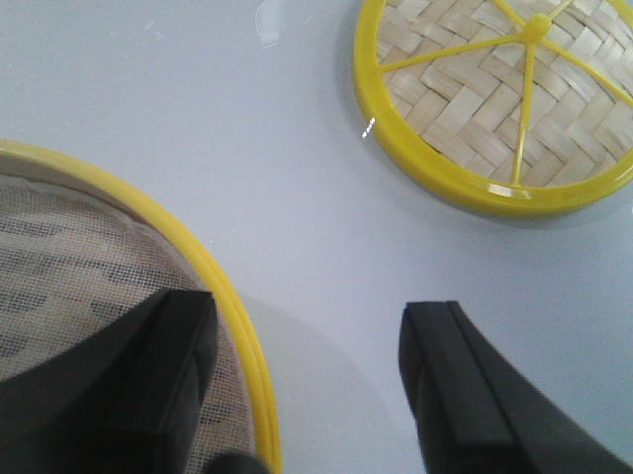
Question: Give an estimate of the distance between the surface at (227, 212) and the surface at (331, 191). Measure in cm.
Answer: 6.5 cm

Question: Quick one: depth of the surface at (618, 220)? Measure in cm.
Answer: 31.9 cm

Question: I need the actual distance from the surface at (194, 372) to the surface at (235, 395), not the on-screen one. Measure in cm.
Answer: 13.9 cm

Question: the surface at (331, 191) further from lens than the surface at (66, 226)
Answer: yes

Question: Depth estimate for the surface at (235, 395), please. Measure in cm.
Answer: 22.0 cm

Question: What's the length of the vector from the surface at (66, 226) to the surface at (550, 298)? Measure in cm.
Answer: 27.2 cm

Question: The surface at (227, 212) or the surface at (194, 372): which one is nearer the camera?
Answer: the surface at (194, 372)

